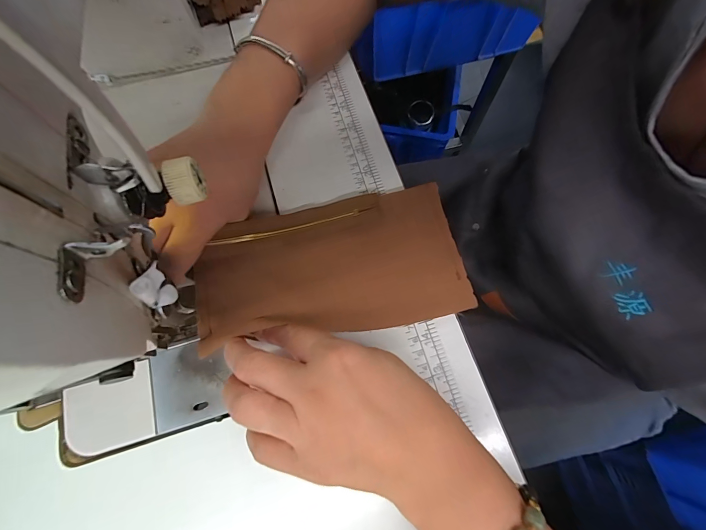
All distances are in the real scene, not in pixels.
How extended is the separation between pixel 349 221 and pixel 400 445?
0.551 feet

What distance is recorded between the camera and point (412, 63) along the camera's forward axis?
24.49 inches

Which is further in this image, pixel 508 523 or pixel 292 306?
pixel 292 306

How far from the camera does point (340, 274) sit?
0.256 metres

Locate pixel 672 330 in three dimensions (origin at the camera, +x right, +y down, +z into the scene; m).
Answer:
(0.187, 0.039, 0.189)

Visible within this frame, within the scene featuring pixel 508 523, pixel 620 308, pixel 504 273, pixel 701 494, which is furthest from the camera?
pixel 701 494

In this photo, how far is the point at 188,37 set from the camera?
31.1 cm

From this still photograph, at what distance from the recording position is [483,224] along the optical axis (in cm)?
40.4

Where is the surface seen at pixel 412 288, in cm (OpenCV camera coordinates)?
(4.6, 1.9, 25.2)

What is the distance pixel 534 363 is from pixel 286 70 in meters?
0.351

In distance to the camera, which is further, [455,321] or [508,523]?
[455,321]

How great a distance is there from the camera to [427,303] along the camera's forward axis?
24.8 cm

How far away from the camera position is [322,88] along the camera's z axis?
1.045 feet

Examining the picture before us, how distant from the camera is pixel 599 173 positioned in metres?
0.221

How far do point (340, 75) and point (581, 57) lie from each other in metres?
0.203

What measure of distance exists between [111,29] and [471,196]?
1.350 ft

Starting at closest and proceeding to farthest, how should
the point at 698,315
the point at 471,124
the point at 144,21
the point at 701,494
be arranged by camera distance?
the point at 698,315
the point at 144,21
the point at 701,494
the point at 471,124

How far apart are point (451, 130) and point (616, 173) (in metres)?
0.648

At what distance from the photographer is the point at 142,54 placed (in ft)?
0.988

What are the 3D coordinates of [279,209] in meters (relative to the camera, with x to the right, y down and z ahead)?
(-0.063, -0.047, 0.278)

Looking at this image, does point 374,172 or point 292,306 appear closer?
point 292,306

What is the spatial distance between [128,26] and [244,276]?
0.241 meters

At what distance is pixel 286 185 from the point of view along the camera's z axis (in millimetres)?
287
